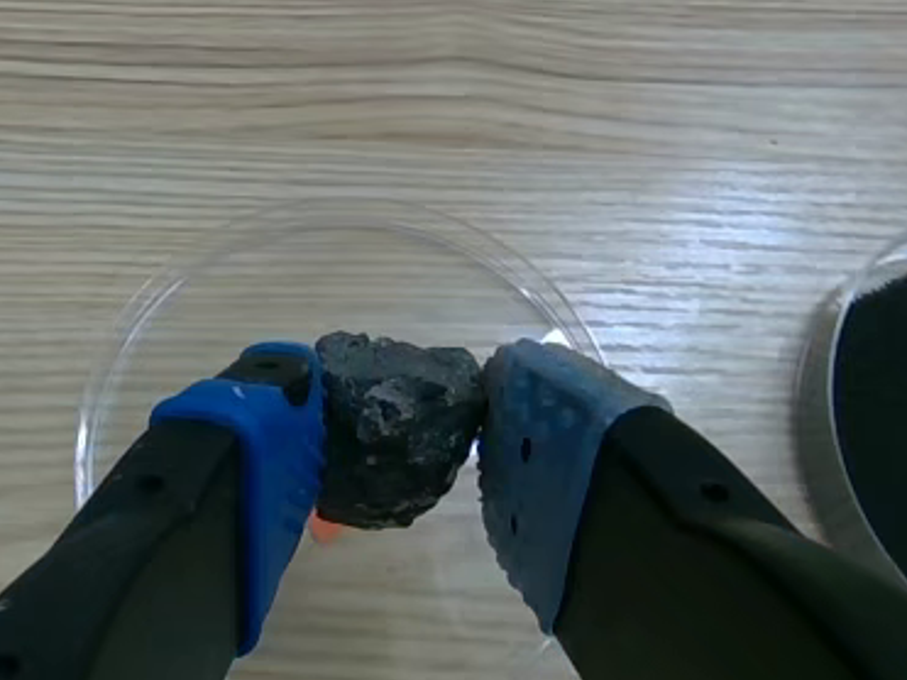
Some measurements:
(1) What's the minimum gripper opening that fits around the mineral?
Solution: 0.024 metres
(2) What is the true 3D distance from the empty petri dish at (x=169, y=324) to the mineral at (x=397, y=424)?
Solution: 0.058 metres
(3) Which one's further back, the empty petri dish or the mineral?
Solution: The empty petri dish
